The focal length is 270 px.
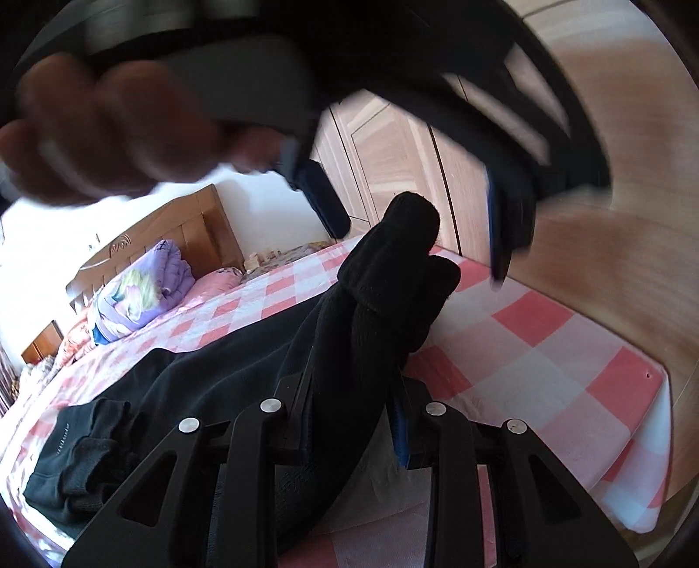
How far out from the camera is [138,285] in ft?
3.414

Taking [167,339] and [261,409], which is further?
[167,339]

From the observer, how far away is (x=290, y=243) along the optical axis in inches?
71.68

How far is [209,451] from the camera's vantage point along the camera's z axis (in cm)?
6.0

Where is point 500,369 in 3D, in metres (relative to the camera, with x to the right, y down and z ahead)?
(0.100, 0.053, 0.157)

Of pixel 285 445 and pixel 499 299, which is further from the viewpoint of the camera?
pixel 499 299

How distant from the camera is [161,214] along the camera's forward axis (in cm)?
145.9

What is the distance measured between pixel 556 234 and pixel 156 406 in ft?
1.338

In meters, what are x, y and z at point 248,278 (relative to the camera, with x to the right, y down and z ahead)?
(-0.619, -0.073, 1.535)

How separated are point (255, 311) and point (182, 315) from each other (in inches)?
11.14

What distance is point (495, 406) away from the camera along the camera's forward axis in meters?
0.134

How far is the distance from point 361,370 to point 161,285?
54.68 inches

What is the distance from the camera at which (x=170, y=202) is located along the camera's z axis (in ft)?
4.825

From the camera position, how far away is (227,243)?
5.384 ft

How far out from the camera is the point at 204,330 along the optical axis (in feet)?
1.317

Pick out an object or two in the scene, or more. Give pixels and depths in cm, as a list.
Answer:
- wooden headboard (192,227): 149.6 cm

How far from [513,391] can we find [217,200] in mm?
1849

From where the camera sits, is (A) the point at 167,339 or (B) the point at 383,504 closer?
(B) the point at 383,504
